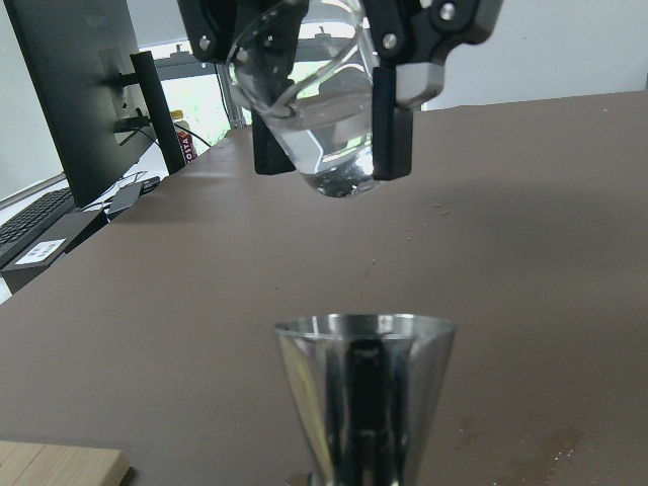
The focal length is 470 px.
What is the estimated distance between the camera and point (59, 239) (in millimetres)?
829

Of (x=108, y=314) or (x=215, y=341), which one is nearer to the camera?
(x=215, y=341)

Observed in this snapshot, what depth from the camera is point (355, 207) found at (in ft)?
2.24

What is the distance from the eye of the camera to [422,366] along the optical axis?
4.17 inches

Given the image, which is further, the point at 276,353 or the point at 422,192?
the point at 422,192

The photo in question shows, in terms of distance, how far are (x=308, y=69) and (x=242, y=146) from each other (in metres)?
0.97

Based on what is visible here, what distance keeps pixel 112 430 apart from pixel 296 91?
323 millimetres

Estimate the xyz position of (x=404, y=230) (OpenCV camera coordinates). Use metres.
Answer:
(0.101, -0.019, 0.594)

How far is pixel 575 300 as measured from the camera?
1.388 ft

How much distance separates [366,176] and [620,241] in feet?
1.48

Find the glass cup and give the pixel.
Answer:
[313,111]

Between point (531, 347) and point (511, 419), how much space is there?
7.9cm

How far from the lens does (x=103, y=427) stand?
0.36 meters

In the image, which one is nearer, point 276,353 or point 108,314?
point 276,353

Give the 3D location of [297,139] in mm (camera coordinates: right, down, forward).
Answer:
(-9, -36, 158)

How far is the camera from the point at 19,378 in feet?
1.43

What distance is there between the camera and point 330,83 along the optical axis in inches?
5.91

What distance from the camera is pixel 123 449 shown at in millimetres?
344
